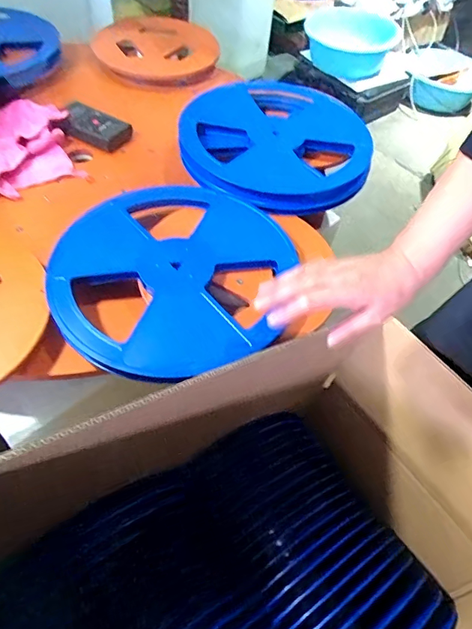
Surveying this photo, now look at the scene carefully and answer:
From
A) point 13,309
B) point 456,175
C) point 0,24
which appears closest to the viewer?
point 456,175

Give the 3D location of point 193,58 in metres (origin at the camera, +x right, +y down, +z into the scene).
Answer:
(-0.091, -0.546, 0.974)

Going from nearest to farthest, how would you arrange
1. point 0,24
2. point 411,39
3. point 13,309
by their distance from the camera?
1. point 13,309
2. point 0,24
3. point 411,39

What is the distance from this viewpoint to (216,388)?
51.7 cm

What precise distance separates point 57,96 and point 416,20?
143.6 centimetres

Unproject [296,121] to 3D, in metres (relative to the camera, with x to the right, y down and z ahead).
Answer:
(0.105, -0.335, 0.794)

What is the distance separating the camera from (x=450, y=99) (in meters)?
1.804

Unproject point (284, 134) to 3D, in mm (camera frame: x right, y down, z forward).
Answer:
(82, -302, 765)

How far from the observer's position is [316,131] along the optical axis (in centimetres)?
77.6

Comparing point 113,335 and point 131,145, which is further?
point 131,145

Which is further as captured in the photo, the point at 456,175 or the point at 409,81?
the point at 409,81

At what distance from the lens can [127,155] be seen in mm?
816

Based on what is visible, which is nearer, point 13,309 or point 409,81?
point 13,309

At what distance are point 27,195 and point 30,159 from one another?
0.070 metres

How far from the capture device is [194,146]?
0.745 metres

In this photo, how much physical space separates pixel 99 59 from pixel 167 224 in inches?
19.49

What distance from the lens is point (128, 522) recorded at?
560mm

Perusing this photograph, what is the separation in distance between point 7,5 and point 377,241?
1.257 meters

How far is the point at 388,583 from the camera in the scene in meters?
0.597

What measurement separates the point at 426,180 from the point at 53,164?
1.304 meters

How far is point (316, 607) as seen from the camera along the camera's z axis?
22.07 inches

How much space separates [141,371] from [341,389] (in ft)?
1.196

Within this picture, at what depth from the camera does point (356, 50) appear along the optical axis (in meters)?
1.654
